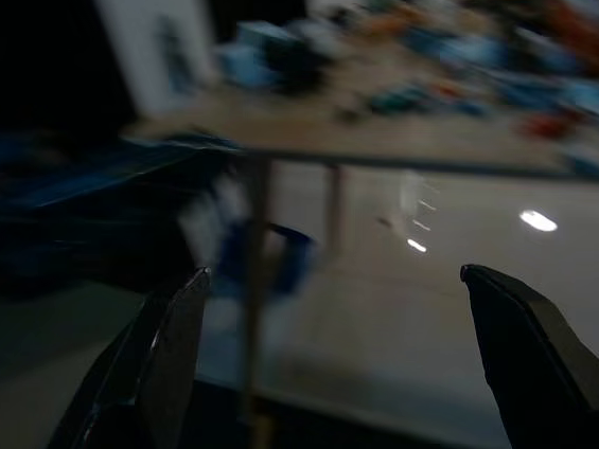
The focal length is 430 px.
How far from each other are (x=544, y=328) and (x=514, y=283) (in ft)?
0.069

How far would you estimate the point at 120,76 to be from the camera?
925mm

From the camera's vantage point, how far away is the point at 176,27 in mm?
1029

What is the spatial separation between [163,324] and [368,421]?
92.5 centimetres

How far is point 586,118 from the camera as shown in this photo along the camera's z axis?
42.7 cm

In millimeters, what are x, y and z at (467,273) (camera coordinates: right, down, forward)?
(43, 13, 110)

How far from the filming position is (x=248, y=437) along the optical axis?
924mm

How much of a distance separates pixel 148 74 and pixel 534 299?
3.398 feet

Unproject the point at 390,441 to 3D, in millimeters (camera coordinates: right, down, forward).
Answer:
(182, 434, 869)

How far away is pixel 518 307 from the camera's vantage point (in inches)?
3.35

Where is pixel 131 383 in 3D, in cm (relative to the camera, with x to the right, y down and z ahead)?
(-2.7, 2.5, 7.0)

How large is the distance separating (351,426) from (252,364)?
0.243 m

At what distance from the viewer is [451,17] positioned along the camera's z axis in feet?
2.772

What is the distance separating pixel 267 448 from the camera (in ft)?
2.953

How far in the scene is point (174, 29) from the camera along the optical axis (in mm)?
1022

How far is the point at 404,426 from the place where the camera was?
0.885 meters
